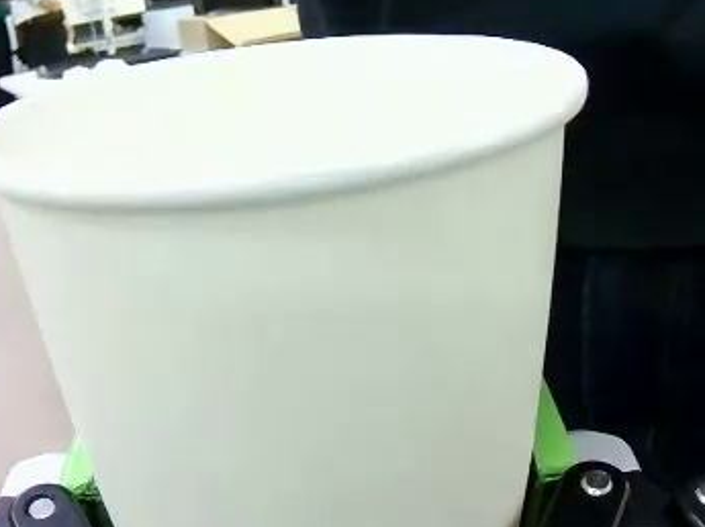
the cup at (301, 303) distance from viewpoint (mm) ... 69
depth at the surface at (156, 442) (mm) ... 81
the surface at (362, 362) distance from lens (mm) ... 74
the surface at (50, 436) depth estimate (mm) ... 309
